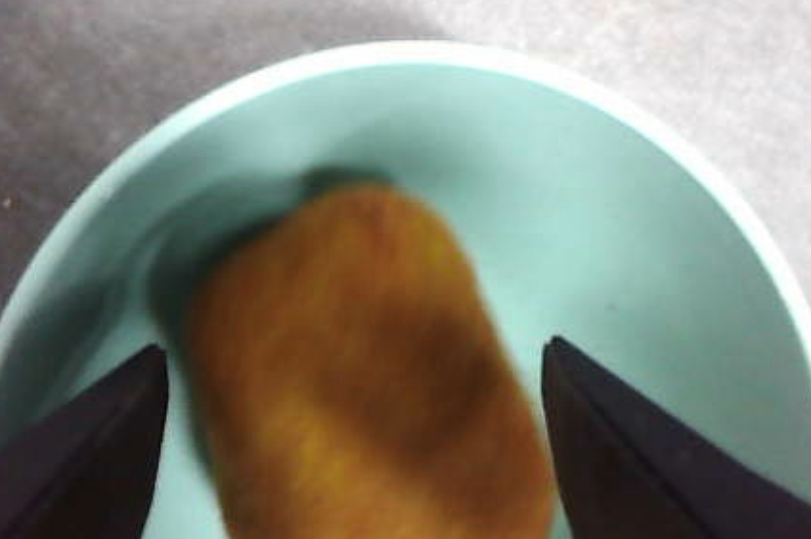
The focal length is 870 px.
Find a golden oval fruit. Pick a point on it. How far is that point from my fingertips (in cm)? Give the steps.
Where the fingertips would meet: pixel (365, 366), depth ≈ 12.3 cm
Golden oval fruit: pixel (364, 408), depth ≈ 12.5 cm
Ahead = object depth - fingertip depth = 12.5 - 12.3 = 0.2 cm
Right of the fingertips ≈ 0.0 cm
Down from the fingertips ≈ 0.7 cm
Straight-line distance = sqrt(ahead^2 + right^2 + down^2) = sqrt(0.2^2 + 0.0^2 + 0.7^2) = 0.7 cm
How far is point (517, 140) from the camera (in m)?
0.143
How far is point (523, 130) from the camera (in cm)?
14.0
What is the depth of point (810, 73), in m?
0.196
